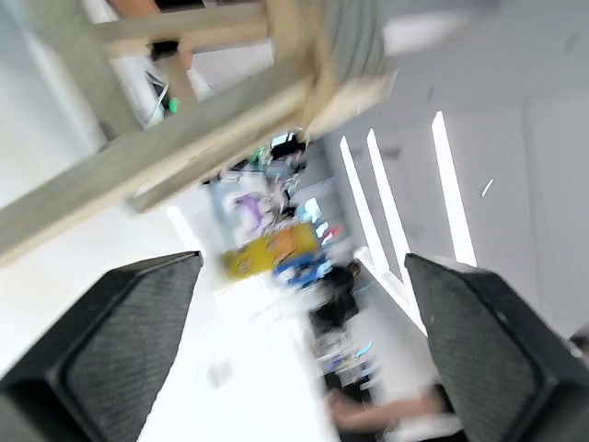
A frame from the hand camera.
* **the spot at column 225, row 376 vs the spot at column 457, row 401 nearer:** the spot at column 457, row 401
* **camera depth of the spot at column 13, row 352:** 0.14 meters
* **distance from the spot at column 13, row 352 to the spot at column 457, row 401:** 0.20 meters
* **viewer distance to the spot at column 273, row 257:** 0.54 meters
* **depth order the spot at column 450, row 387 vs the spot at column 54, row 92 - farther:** the spot at column 54, row 92
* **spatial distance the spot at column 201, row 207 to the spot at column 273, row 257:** 0.18 meters
